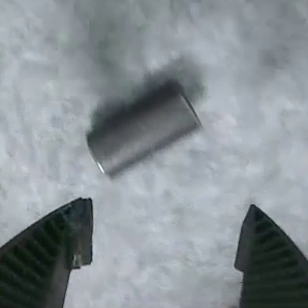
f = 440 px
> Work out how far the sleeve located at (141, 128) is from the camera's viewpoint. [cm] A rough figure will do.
13cm
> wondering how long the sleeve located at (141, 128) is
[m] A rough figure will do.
0.03m
